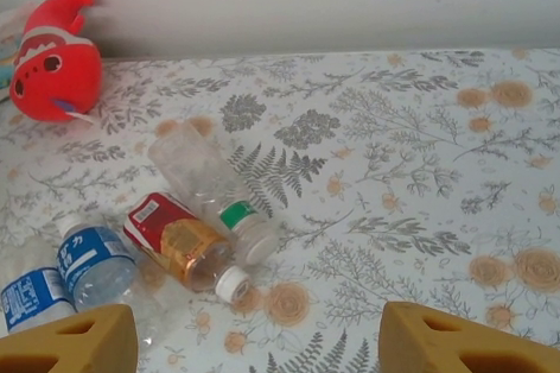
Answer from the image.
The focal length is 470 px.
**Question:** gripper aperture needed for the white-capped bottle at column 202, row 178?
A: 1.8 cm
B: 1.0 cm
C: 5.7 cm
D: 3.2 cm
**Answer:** C: 5.7 cm

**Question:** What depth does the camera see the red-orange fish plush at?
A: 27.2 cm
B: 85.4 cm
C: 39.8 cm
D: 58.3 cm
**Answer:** D: 58.3 cm

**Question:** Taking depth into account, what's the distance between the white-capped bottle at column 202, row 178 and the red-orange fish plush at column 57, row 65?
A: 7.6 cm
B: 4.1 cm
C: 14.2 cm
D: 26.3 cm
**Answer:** D: 26.3 cm

